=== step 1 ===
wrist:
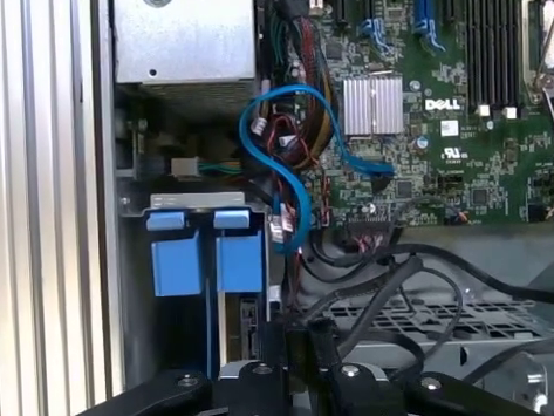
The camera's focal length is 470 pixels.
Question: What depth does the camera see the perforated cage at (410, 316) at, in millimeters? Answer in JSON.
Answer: {"result_mm": 335}

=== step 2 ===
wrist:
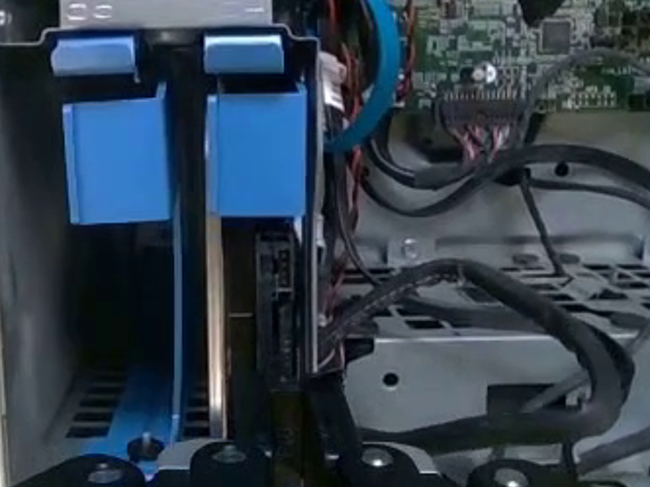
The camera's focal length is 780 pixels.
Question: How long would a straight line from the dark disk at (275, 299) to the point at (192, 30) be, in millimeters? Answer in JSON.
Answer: {"result_mm": 62}

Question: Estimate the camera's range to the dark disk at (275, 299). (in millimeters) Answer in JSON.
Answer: {"result_mm": 177}

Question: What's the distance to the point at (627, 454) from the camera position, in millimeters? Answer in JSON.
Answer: {"result_mm": 244}

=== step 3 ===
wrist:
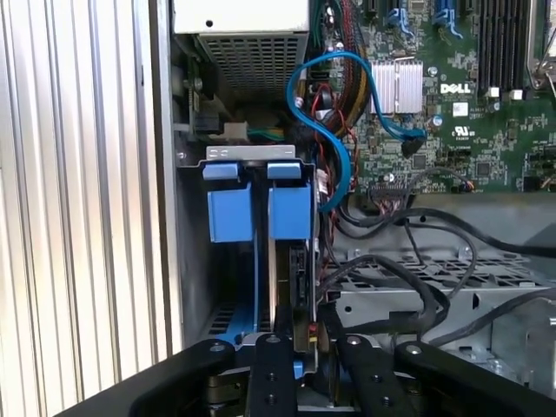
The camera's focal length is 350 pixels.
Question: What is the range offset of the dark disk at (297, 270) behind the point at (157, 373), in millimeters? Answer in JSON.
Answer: {"result_mm": 91}

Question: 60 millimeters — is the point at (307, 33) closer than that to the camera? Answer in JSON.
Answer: {"result": false}

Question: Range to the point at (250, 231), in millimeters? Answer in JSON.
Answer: {"result_mm": 175}

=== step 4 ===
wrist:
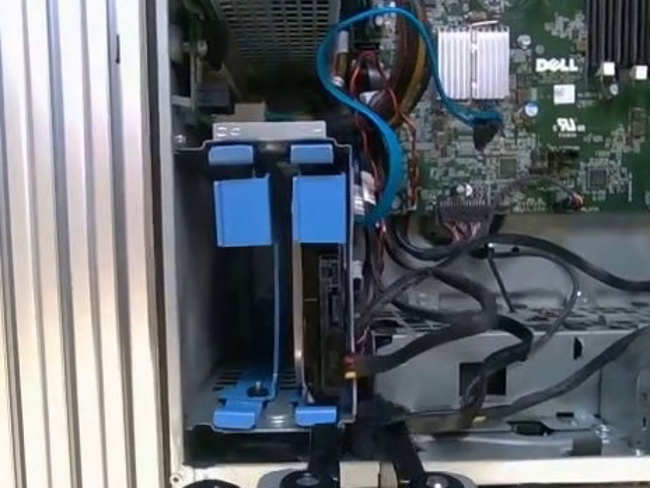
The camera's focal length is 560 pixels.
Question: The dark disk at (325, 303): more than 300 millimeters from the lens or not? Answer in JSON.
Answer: {"result": false}

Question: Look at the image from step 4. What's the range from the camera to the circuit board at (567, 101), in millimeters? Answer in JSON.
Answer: {"result_mm": 357}

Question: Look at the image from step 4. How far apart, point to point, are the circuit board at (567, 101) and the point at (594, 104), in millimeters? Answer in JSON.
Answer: {"result_mm": 18}

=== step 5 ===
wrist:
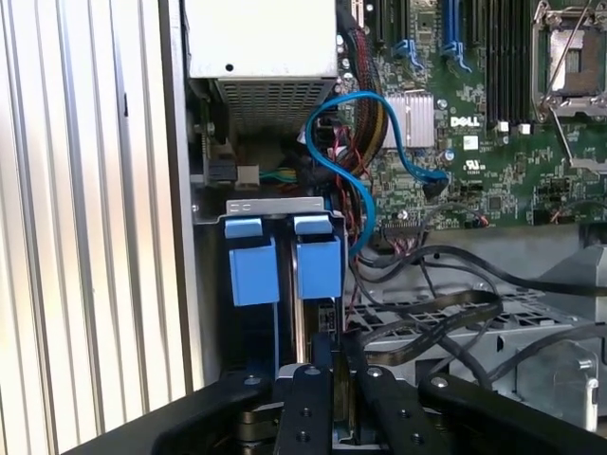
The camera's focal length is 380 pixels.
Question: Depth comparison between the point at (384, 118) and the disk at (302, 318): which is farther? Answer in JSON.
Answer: {"result": "point at (384, 118)"}

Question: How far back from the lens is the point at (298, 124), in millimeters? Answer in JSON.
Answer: {"result_mm": 255}

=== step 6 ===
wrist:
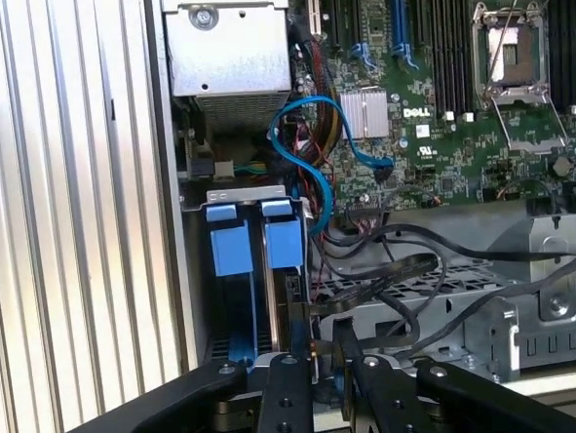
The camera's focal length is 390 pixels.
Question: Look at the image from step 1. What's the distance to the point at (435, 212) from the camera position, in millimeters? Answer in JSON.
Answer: {"result_mm": 361}

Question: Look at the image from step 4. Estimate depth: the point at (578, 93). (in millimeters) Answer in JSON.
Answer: {"result_mm": 358}

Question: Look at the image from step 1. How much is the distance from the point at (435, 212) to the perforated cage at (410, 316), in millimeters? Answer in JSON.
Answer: {"result_mm": 83}

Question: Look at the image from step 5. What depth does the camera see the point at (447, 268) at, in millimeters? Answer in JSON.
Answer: {"result_mm": 341}

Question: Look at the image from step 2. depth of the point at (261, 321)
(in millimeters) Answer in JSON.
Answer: {"result_mm": 177}

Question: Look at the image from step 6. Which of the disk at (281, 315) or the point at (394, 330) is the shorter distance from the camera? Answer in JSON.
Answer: {"result": "disk at (281, 315)"}

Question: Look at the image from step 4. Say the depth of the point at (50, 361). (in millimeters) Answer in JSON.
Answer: {"result_mm": 365}

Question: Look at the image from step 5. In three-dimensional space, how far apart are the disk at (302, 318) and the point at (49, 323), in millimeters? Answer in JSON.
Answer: {"result_mm": 240}

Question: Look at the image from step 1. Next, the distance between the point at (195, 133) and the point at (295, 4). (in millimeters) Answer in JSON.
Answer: {"result_mm": 115}

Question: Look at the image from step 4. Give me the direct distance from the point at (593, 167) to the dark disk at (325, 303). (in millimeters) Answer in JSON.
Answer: {"result_mm": 230}

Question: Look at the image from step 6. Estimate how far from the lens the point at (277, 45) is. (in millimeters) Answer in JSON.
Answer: {"result_mm": 206}

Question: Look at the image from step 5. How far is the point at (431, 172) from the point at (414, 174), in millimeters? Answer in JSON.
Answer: {"result_mm": 17}

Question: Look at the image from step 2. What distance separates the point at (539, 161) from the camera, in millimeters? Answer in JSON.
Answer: {"result_mm": 315}

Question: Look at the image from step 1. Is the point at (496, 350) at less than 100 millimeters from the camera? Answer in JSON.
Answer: {"result": false}

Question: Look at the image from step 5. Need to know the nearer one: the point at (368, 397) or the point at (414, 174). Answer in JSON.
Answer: {"result": "point at (368, 397)"}

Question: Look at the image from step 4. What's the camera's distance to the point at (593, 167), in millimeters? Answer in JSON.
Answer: {"result_mm": 360}

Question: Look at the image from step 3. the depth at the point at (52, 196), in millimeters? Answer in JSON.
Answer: {"result_mm": 320}

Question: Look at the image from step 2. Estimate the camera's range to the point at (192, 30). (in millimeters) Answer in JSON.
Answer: {"result_mm": 158}

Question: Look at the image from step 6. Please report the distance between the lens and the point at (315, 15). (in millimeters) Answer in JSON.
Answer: {"result_mm": 339}

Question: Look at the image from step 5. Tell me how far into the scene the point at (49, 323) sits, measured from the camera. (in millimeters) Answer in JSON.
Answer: {"result_mm": 302}

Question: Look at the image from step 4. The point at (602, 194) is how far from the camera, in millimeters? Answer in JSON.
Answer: {"result_mm": 361}

